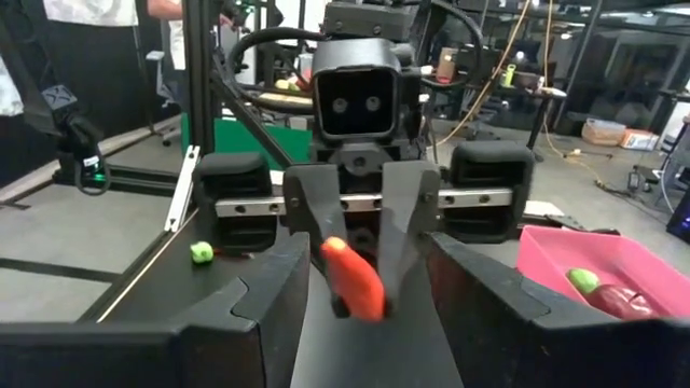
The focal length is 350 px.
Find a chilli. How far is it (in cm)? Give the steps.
Location: (353, 279)
Opposite edges: (324, 240), (382, 318)
Size in the image = sqrt((382 - 324)^2 + (318 - 240)^2) = 97 px
Actual size ≈ 3.6 cm
Depth = focal length * actual size / size in the image = 350 * 3.6 / 97 = 13.0 cm
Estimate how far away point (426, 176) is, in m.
0.17
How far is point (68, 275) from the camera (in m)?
1.61
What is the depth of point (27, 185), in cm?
228.0
